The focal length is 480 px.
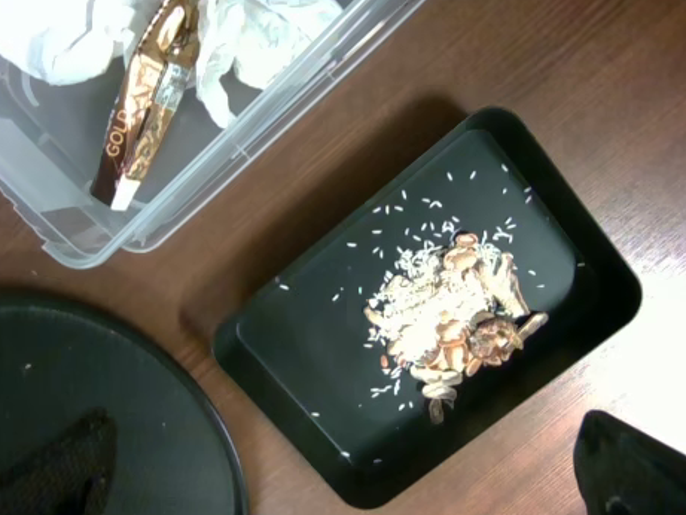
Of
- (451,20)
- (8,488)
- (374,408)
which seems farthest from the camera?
(374,408)

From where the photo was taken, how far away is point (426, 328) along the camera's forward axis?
378 millimetres

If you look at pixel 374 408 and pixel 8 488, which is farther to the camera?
pixel 374 408

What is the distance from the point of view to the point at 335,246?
0.375 meters

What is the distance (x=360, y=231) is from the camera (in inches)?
14.67

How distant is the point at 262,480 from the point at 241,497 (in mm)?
22

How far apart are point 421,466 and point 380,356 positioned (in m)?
0.089

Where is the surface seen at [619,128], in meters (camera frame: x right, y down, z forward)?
(0.210, -0.097, 0.363)

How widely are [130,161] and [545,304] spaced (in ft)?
1.069

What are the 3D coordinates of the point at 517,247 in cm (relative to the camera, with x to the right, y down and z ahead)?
(13.4, -0.7, 37.2)

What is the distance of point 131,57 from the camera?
0.313 meters

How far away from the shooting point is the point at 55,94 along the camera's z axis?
355 millimetres

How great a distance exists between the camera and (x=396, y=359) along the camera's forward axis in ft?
1.265

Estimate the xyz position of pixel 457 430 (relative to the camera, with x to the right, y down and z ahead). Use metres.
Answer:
(0.090, 0.136, 0.378)

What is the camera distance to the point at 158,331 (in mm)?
388

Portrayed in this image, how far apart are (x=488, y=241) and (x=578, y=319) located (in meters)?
0.093

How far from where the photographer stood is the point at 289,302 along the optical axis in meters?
0.383

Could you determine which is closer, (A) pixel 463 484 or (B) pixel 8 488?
(B) pixel 8 488

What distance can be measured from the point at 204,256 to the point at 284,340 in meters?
0.092

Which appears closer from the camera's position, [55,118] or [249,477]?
[55,118]

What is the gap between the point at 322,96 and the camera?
0.361m

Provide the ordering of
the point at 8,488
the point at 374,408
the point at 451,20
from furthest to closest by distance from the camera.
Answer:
the point at 374,408 → the point at 451,20 → the point at 8,488

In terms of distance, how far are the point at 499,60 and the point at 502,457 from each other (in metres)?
0.318
